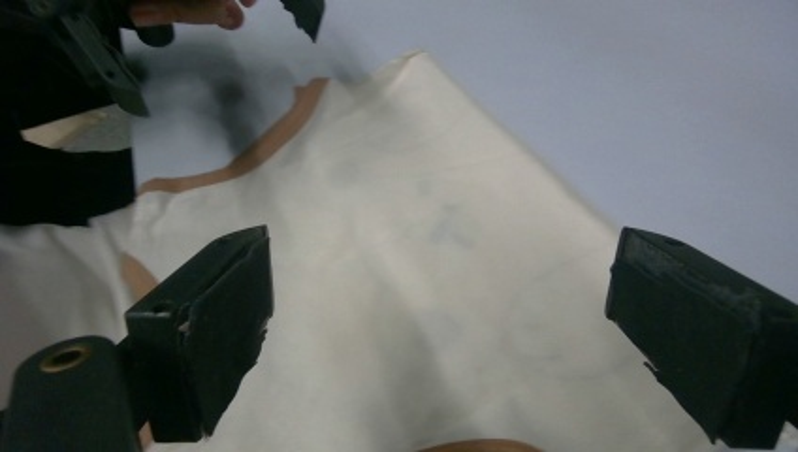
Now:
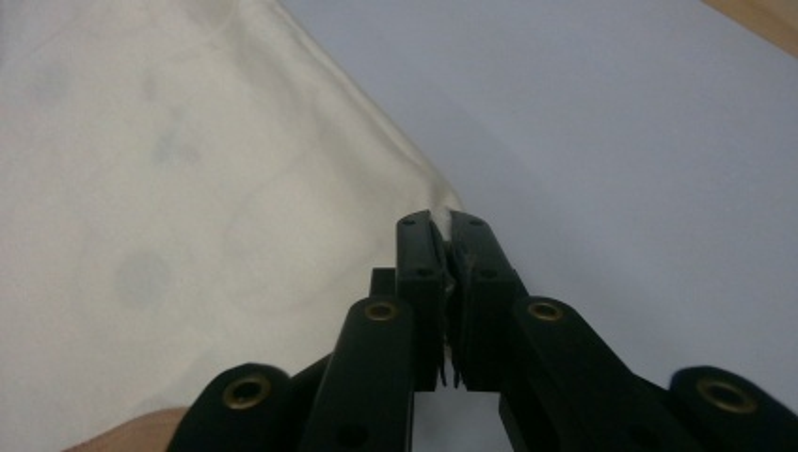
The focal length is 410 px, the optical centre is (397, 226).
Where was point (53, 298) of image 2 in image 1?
[438, 267]
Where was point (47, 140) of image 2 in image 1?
[401, 162]
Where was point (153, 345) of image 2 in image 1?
[523, 305]
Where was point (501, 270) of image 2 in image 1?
on the gripper
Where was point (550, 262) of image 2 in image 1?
out of view
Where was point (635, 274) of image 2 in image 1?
out of view
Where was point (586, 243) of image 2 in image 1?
out of view
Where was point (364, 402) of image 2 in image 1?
on the gripper
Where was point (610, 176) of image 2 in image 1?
out of view
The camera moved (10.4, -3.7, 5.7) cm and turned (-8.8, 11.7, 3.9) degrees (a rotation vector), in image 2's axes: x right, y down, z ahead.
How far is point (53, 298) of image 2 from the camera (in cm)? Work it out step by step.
Same point in image 1: (438, 267)
Lens distortion: small
With the camera's turn undone = (438, 267) rotated by (8.8, -11.7, -3.9) degrees = (354, 204)
Parallax in x = 354 - 53 = 301 px
Pixels from centre = 354 - 397 = -43 px
Depth = (focal length * move right - pixels from centre * move ahead) / parallax = (410 * 10.4 - (-43) * 5.7) / 301 = (4264 - (-245.1)) / 301 = 4509.1 / 301 = 15.0 cm
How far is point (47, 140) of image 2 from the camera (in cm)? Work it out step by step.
Same point in image 1: (401, 162)
Lens distortion: small
With the camera's turn undone = (401, 162) rotated by (8.8, -11.7, -3.9) degrees = (308, 96)
Parallax in x = 308 - 47 = 261 px
Pixels from centre = 308 - 397 = -89 px
Depth = (focal length * move right - pixels from centre * move ahead) / parallax = (410 * 10.4 - (-89) * 5.7) / 261 = (4264 - (-507.3)) / 261 = 4771.3 / 261 = 18.3 cm
